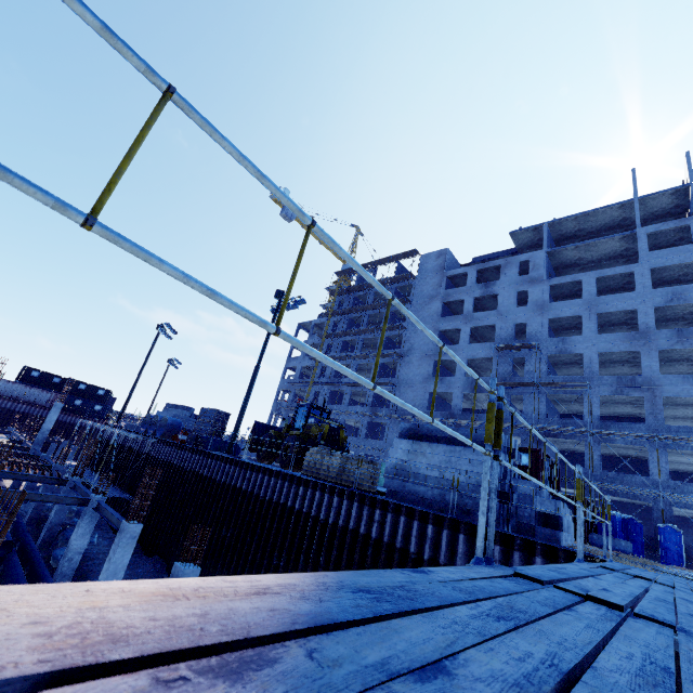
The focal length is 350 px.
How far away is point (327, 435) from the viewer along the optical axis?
19078 mm

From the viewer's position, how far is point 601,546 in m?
19.9

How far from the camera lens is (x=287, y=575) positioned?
1.14 metres

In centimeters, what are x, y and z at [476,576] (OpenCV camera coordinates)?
(72, 127, 192)

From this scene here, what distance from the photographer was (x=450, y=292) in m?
44.1

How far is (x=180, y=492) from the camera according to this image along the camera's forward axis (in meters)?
20.5

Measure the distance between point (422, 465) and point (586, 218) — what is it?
3915 cm

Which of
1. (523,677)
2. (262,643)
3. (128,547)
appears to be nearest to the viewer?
(262,643)

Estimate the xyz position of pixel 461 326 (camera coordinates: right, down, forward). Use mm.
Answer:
(13666, -2374, 41062)

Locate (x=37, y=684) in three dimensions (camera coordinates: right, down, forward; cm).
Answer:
(-38, 42, 43)

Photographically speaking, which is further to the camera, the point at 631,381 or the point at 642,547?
the point at 631,381

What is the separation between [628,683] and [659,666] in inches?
14.9

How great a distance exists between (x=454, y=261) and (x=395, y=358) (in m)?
16.5

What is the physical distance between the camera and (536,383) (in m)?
31.9

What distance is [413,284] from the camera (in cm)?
4900

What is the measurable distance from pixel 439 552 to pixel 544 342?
29965mm

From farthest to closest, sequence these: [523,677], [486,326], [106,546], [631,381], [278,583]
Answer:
1. [486,326]
2. [631,381]
3. [106,546]
4. [278,583]
5. [523,677]

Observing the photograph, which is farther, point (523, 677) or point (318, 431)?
point (318, 431)

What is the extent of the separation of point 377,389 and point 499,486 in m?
11.4

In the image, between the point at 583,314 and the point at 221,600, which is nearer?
the point at 221,600

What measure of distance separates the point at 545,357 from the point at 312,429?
84.4 ft

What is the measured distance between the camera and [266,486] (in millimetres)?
16156

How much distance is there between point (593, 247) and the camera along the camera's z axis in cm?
3622
